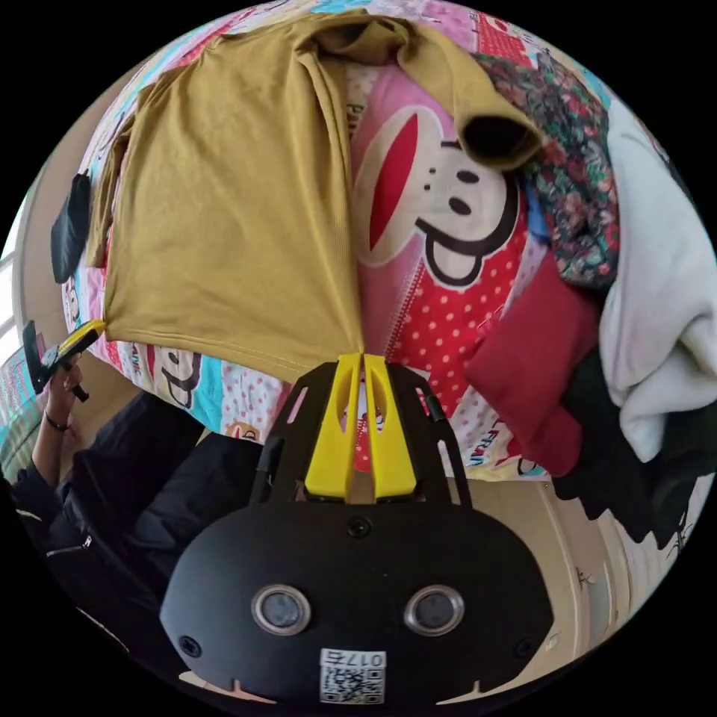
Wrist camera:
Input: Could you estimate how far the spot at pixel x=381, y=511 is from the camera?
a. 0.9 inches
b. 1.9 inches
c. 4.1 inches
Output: b
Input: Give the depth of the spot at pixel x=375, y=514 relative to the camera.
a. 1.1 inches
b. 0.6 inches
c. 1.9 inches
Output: c
